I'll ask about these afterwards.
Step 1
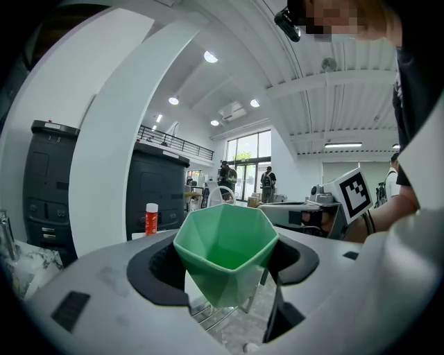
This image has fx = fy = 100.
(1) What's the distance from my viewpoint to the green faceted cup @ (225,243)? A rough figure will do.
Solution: Depth: 11 cm.
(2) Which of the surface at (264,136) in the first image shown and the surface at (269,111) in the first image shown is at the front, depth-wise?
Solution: The surface at (269,111) in the first image shown.
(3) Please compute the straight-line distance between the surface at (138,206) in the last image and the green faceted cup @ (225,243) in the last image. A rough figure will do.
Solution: About 68 cm.
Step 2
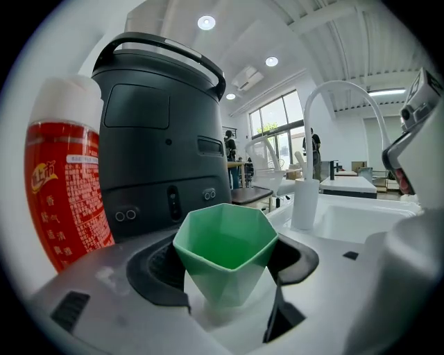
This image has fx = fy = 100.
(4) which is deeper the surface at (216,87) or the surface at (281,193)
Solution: The surface at (281,193) sits farther back.
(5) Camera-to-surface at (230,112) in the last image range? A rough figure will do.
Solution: Its depth is about 603 cm.
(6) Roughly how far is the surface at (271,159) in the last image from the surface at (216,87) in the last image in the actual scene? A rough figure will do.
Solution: I get 71 cm.
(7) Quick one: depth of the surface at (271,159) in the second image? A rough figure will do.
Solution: Roughly 86 cm.
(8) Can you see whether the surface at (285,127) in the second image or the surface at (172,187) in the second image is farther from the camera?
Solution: The surface at (285,127) in the second image, I'd say.
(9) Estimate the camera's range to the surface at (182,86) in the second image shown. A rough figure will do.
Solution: It's roughly 25 cm from the lens.
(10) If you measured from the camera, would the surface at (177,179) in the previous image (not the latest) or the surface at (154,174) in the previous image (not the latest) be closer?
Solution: The nearer one is the surface at (154,174) in the previous image (not the latest).
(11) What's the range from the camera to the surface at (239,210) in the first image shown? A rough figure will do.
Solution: About 11 cm from the camera.
